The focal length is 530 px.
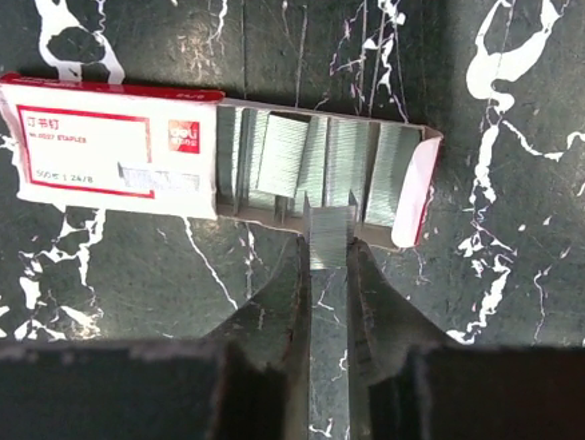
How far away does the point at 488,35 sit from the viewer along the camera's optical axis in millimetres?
143

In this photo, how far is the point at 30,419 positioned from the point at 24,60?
163mm

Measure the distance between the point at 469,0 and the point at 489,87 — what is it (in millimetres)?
26

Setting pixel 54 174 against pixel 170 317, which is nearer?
pixel 54 174

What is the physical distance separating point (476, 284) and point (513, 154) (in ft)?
0.162

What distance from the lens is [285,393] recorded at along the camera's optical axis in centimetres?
6.2

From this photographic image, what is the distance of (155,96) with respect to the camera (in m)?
0.156

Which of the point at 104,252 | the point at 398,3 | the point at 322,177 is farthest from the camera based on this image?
the point at 104,252

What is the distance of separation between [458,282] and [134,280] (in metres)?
0.119

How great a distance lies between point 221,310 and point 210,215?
1.88 inches

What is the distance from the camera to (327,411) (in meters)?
0.220

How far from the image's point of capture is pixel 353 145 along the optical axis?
6.24 inches

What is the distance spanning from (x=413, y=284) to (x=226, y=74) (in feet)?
0.314

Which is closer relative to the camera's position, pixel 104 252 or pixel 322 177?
pixel 322 177

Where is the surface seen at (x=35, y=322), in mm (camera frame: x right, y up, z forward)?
(-102, -40, 219)

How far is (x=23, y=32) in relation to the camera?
0.538 feet

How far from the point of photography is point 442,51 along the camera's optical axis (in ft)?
0.483

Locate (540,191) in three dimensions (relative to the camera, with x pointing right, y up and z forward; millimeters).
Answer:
(80, 9, 162)

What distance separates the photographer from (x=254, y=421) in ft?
0.169

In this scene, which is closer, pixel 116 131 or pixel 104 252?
pixel 116 131

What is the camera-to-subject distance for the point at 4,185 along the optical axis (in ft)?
0.626

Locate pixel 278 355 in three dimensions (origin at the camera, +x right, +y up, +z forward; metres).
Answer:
(-0.002, -0.019, 0.074)

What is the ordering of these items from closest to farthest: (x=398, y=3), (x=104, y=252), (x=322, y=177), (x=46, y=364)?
(x=46, y=364)
(x=398, y=3)
(x=322, y=177)
(x=104, y=252)
